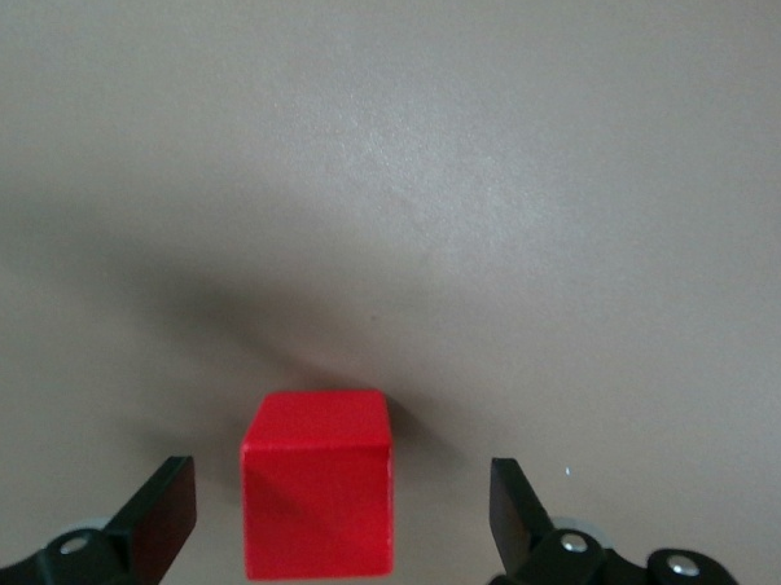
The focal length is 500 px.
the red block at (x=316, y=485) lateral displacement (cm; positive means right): -0.7
